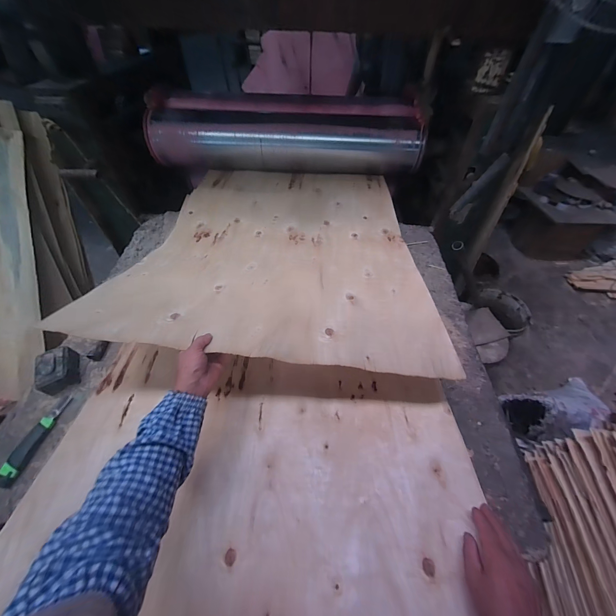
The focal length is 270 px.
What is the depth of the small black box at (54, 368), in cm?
71.6
